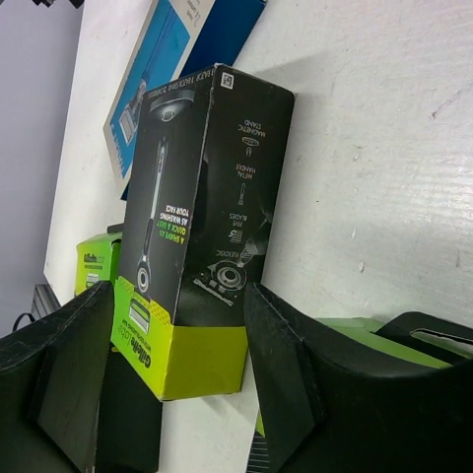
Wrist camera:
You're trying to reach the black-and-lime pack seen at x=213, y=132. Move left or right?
right
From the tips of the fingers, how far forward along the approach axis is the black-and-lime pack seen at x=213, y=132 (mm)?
approximately 84 millimeters
